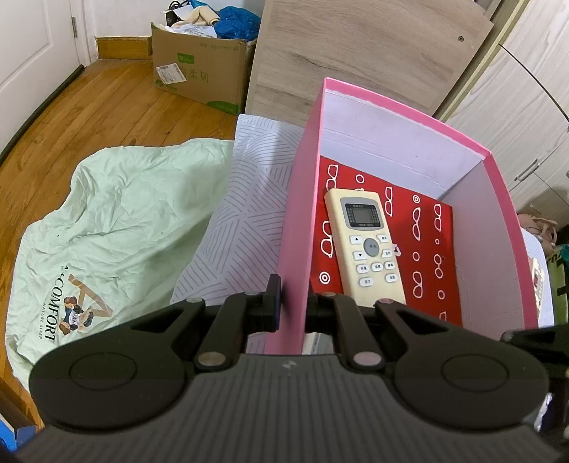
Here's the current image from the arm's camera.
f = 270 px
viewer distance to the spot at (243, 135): 0.324 m
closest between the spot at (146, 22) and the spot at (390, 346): the spot at (390, 346)
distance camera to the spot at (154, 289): 0.496 m
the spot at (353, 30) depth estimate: 0.425 m
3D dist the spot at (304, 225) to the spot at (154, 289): 0.478 m
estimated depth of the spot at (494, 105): 0.433 m
